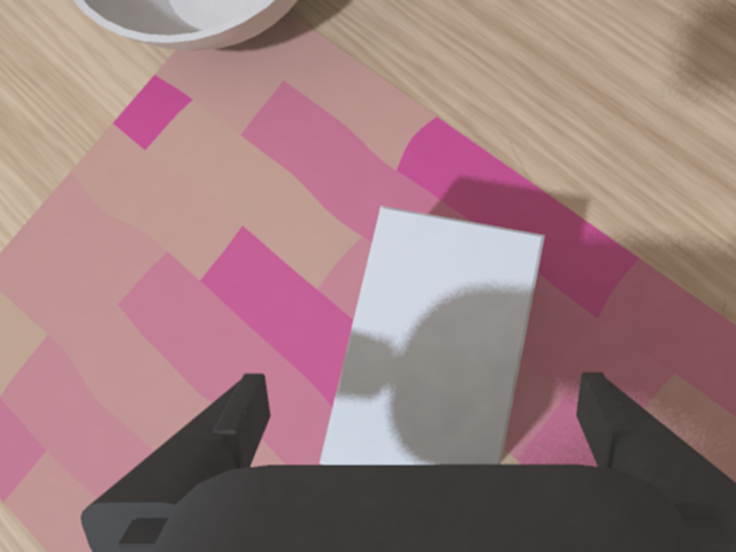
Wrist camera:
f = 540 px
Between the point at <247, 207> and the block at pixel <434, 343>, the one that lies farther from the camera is the point at <247, 207>.
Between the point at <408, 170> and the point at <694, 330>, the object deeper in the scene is the point at <408, 170>.
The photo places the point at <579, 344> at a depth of 0.195 metres.
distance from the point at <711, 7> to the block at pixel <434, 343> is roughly 0.183 metres
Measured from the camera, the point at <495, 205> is 0.210 metres away.
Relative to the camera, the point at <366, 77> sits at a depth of 0.232 metres.
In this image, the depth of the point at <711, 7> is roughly 0.206 metres.
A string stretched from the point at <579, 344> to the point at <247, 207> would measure 0.145 metres.
